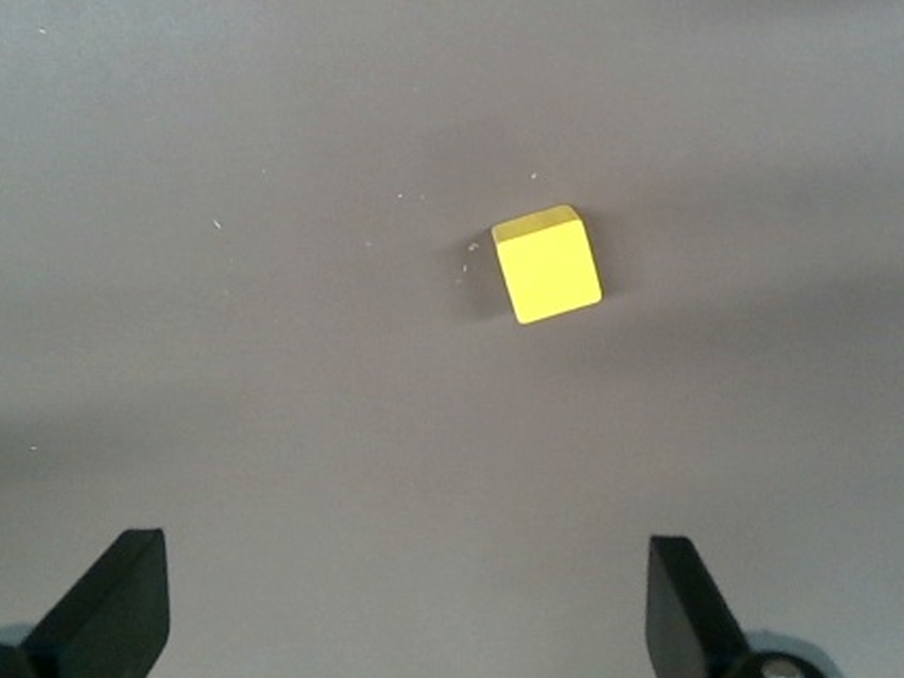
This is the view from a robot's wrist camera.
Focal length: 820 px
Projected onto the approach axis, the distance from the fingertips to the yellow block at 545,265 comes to 29 cm.
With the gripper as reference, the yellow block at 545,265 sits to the right.
